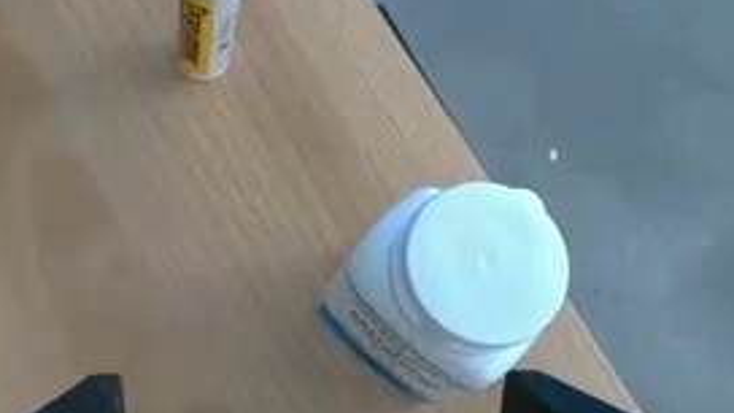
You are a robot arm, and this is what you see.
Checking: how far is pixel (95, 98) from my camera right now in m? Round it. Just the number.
0.3
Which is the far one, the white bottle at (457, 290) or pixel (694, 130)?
pixel (694, 130)
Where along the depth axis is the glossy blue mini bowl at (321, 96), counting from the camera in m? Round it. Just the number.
can't see any glossy blue mini bowl
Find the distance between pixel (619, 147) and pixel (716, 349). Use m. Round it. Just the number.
0.3
